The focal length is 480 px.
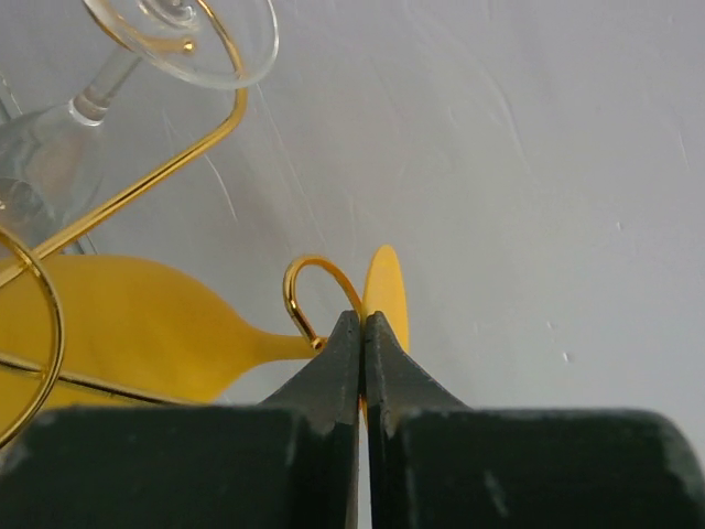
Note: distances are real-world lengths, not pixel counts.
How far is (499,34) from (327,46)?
0.325ft

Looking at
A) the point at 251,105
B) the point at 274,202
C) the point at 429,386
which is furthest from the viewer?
the point at 274,202

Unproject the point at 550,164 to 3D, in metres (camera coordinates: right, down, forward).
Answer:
(0.100, -0.051, 0.237)

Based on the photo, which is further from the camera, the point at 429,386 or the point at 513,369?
the point at 513,369

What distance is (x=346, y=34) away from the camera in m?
0.268

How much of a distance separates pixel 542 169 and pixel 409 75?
0.087 meters

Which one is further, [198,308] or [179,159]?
[179,159]

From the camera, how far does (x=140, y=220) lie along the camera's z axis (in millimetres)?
423

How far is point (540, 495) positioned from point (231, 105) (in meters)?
0.335

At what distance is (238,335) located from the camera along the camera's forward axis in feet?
0.614

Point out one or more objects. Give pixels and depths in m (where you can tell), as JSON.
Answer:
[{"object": "side wall", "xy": [620, 165], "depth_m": 0.221}, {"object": "curled hook", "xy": [292, 289]}, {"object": "clear wine glass", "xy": [68, 121]}, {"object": "yellow-orange wine glass", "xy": [126, 331]}]

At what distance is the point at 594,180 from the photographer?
229mm

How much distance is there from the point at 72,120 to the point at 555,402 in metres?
0.431

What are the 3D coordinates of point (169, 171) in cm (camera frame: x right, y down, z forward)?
(-14.2, -7.3, 37.5)

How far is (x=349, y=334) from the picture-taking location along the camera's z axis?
11.9 cm

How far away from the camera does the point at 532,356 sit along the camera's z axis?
0.920 feet

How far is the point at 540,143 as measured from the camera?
236 mm

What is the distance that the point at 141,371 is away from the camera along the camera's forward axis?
0.178m
